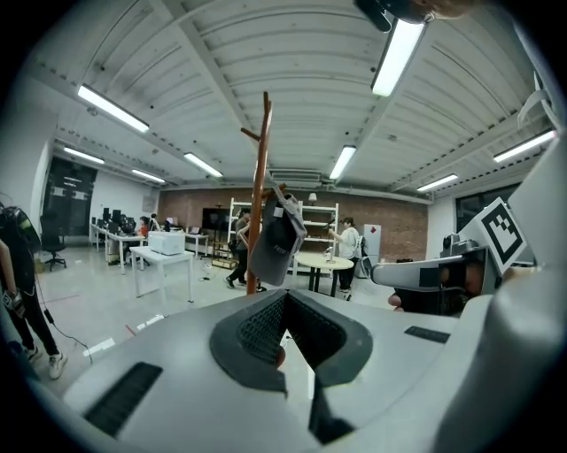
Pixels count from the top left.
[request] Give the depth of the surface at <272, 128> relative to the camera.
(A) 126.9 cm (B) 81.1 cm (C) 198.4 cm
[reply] C
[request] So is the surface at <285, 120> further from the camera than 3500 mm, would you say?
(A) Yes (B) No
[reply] B
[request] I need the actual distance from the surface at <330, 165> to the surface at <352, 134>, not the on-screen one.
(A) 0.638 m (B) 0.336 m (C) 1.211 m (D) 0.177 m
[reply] C
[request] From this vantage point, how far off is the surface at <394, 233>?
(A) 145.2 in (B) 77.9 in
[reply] A
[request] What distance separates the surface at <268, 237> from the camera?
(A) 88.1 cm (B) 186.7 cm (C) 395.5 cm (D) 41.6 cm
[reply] D
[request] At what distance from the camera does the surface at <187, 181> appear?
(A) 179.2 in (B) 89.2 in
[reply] A
